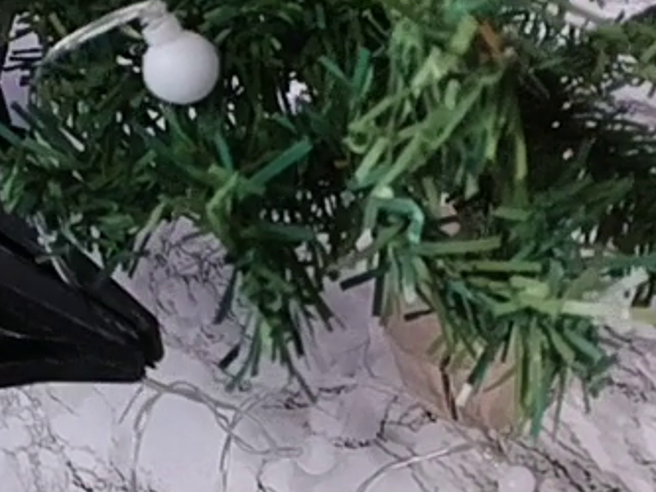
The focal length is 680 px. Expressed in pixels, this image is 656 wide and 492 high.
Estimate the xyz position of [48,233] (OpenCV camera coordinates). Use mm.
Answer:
(-58, -3, 133)

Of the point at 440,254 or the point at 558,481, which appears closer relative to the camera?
the point at 440,254

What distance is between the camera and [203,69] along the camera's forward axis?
0.400 ft

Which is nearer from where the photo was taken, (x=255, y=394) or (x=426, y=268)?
(x=426, y=268)

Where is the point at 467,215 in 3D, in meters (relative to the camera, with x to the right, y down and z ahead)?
(0.022, -0.005, 0.106)

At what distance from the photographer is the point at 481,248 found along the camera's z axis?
102 mm

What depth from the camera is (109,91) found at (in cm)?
12.9

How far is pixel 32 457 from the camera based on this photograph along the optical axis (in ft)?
1.169

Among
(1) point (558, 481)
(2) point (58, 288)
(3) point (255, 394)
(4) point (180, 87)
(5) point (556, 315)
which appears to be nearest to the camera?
(5) point (556, 315)

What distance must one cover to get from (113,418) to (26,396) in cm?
7.8

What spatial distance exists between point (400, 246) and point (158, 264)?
35.1 centimetres

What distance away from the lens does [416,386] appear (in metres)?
0.297

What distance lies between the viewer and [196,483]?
0.316 metres

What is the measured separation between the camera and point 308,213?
0.118 meters

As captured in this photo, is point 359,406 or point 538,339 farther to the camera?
point 359,406

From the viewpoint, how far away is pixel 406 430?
30.4 cm

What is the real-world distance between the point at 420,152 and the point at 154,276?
1.184 ft

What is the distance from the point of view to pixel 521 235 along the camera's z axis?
101 millimetres

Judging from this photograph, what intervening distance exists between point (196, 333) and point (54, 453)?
0.109 m

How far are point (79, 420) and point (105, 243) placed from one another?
0.271 metres

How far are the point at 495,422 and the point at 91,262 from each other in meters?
0.203

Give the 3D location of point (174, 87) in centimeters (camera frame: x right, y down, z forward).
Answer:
(-2.8, -3.0, 12.1)

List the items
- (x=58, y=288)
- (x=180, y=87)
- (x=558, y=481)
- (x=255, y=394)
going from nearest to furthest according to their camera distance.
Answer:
(x=180, y=87) < (x=58, y=288) < (x=558, y=481) < (x=255, y=394)
